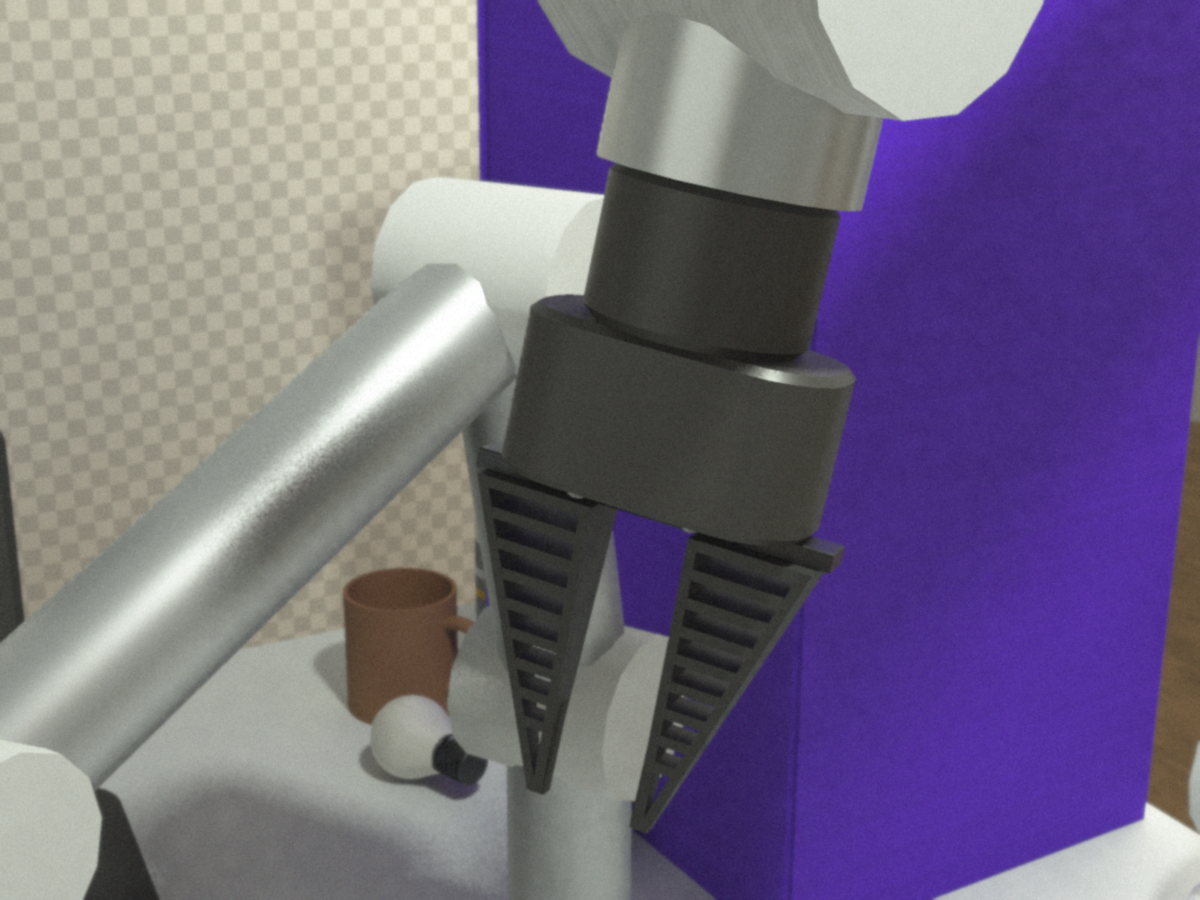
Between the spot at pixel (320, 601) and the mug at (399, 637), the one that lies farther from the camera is the spot at pixel (320, 601).
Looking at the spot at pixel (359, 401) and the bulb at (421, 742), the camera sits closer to the spot at pixel (359, 401).
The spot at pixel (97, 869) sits 100 centimeters from the camera.
